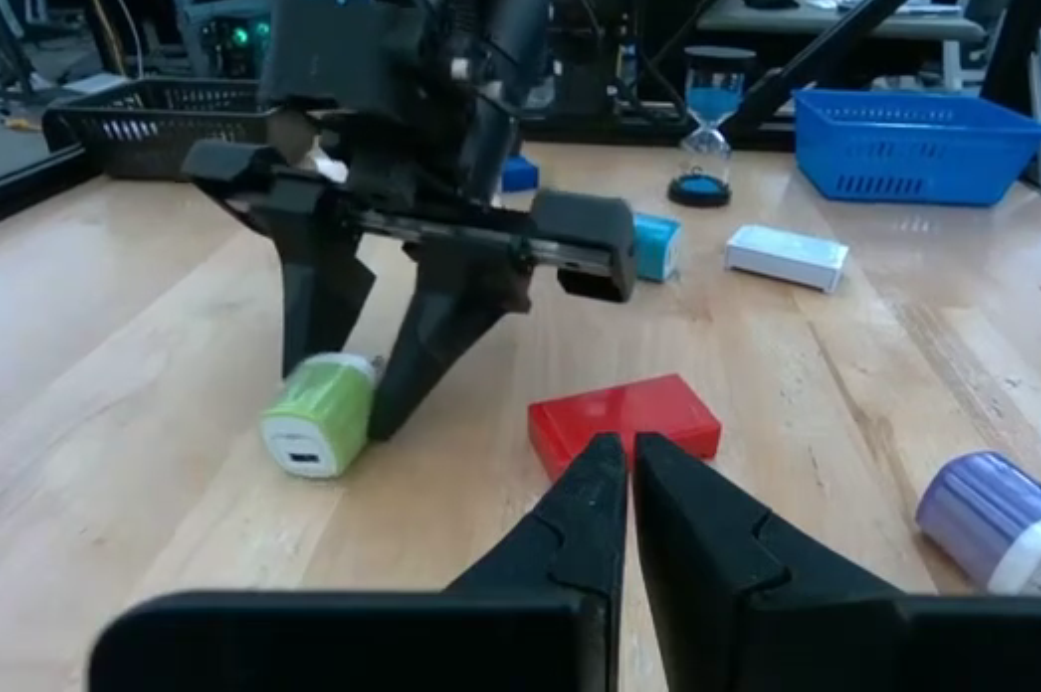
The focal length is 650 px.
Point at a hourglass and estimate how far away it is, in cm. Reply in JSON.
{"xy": [719, 64], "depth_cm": 40.9}
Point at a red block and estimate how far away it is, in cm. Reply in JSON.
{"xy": [651, 404], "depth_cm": 23.5}
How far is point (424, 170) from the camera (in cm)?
23.2
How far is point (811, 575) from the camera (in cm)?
6.1
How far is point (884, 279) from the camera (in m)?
0.359
